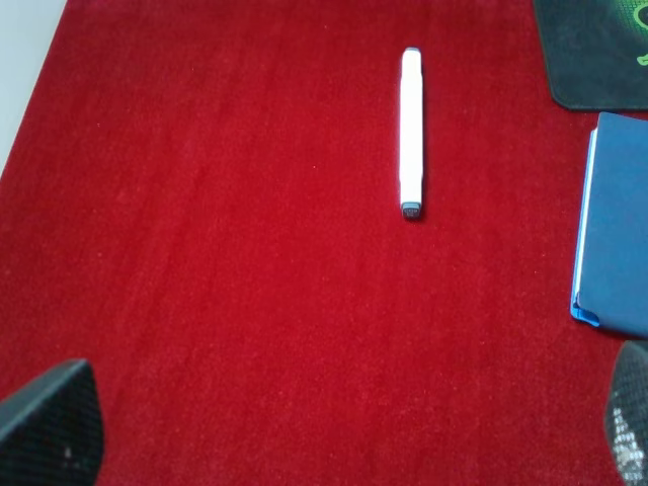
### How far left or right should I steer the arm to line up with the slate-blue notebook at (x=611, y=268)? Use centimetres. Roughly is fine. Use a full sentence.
With respect to the gripper tips, the lateral displacement of the slate-blue notebook at (x=611, y=268) is 17cm to the right.

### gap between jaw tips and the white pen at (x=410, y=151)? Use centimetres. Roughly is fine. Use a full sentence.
Measured from the fingertips, the white pen at (x=410, y=151) is 31cm away.

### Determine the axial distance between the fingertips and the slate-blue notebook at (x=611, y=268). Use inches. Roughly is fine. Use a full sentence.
To be level with the slate-blue notebook at (x=611, y=268), the gripper must still advance 9in.

